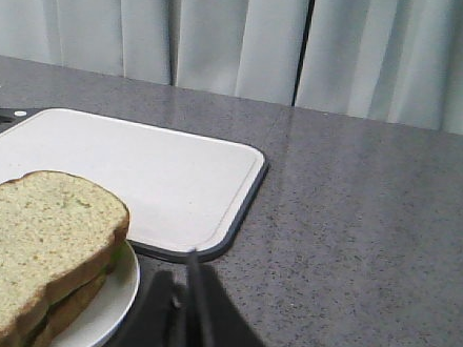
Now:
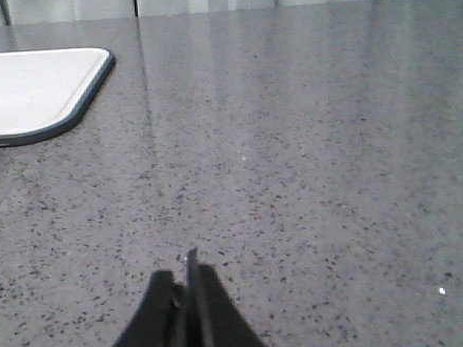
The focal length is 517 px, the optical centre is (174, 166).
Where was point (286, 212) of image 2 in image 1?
out of view
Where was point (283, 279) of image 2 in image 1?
out of view
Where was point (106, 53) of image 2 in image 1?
[261, 157]
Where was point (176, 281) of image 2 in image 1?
on the gripper
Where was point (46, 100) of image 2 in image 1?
[203, 210]
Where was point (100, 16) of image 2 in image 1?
[258, 96]
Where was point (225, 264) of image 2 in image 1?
out of view
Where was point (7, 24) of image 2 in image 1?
[172, 85]
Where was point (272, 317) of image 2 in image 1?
out of view
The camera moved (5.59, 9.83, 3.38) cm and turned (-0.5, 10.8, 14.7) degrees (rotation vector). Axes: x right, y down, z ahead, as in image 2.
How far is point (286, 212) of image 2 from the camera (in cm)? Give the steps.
Match in image 1: out of view, so can't triangulate
Depth by eye ≈ 27.9 cm
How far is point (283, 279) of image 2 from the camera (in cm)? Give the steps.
Match in image 1: out of view, so can't triangulate
Depth by eye ≈ 23.3 cm
